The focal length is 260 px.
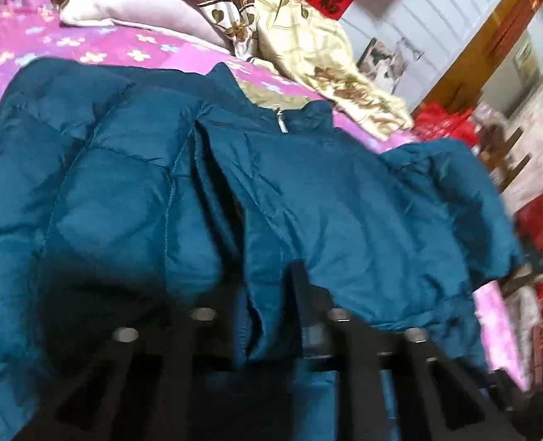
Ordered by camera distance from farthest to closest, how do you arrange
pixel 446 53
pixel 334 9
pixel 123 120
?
pixel 446 53 > pixel 334 9 > pixel 123 120

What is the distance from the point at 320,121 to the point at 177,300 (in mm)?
287

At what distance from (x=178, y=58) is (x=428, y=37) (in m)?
1.186

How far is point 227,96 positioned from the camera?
256mm

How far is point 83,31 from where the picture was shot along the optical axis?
0.839ft

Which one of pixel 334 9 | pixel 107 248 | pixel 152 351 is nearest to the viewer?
pixel 152 351

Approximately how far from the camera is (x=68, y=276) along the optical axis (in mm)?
89

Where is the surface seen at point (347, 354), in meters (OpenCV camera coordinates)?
(0.022, 0.039, 0.065)

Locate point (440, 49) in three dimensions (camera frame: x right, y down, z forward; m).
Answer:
(0.854, -0.838, 0.855)

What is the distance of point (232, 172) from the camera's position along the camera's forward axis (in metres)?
0.133

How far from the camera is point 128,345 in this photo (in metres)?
0.062

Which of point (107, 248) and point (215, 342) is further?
point (107, 248)

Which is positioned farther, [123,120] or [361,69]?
[361,69]

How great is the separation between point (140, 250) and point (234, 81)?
0.257 meters

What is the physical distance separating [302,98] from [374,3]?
84.3cm

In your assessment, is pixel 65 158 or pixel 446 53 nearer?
pixel 65 158

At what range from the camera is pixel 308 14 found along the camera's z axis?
67.9cm

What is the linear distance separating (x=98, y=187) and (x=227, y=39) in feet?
1.759

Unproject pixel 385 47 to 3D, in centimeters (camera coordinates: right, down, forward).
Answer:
(52.3, -77.1, 87.6)

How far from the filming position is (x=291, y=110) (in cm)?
31.5

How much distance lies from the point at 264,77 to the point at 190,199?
41.5cm

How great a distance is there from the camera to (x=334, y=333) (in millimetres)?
78

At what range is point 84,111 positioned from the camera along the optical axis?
119 millimetres
